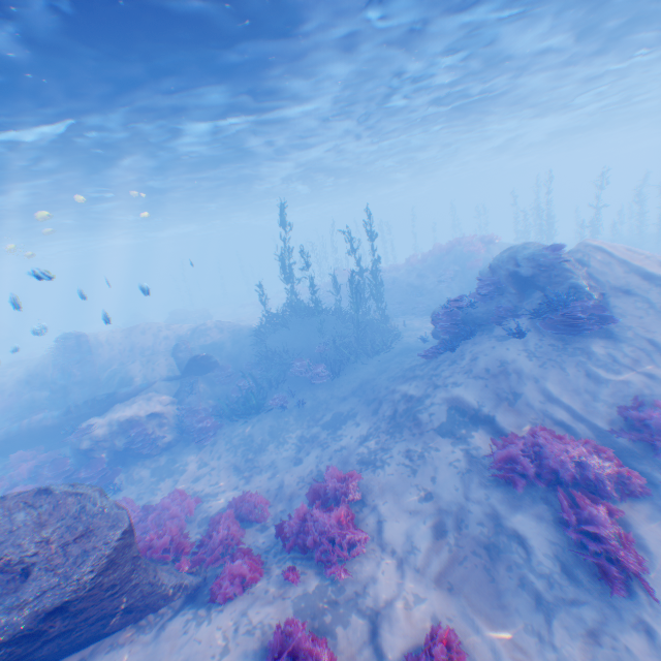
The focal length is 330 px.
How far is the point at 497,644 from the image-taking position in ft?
17.0

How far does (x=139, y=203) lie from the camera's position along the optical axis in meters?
29.9

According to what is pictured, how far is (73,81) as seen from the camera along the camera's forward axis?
10.7 meters

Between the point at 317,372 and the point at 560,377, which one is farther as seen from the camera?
the point at 317,372

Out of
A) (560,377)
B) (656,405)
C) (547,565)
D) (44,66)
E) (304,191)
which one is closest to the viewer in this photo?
(547,565)

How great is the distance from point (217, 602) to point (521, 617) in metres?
5.44

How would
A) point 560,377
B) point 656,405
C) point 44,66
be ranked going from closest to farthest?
point 656,405, point 560,377, point 44,66

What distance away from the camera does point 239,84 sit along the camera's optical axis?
1287cm

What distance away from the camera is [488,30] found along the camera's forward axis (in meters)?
12.6

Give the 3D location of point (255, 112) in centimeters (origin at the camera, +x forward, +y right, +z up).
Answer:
(1566, -355, 1035)

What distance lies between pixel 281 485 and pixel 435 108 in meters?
22.5

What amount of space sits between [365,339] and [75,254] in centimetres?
6459

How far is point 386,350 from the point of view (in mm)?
17797

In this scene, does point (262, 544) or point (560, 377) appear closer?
point (262, 544)

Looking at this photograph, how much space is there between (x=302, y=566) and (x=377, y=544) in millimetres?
1678

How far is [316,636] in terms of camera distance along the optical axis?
4.89 meters

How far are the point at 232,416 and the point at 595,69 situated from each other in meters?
28.0

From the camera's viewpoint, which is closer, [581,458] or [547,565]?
[547,565]

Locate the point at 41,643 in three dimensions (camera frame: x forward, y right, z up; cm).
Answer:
(528, -461, -501)

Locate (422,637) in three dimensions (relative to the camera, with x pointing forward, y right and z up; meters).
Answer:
(5.43, 1.52, -5.05)

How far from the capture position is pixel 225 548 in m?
8.50

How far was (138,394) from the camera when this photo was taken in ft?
55.8

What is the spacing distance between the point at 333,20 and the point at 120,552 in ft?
48.7
